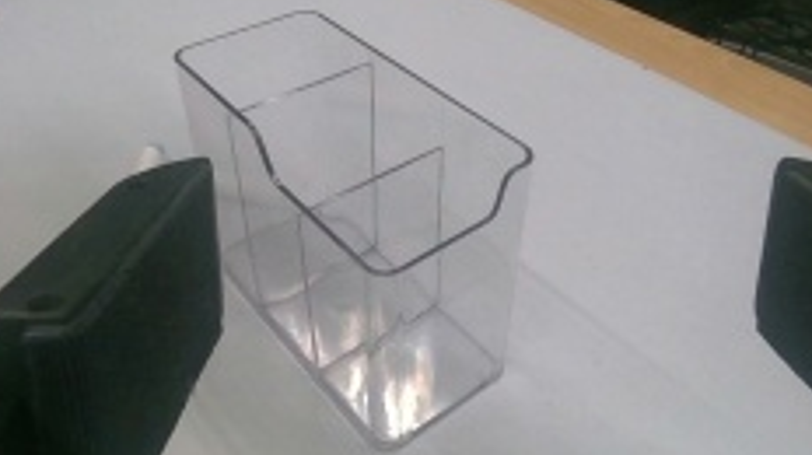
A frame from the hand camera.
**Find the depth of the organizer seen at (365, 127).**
~0.293 m

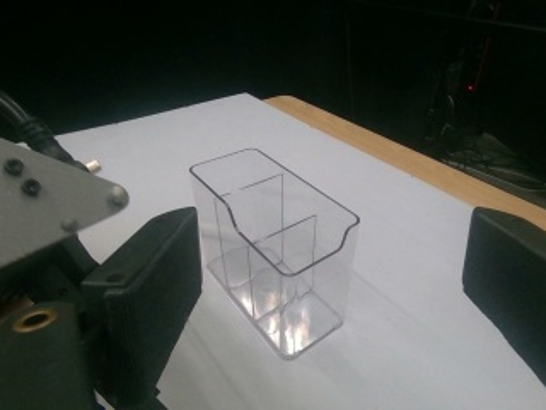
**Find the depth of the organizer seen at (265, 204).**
~0.295 m

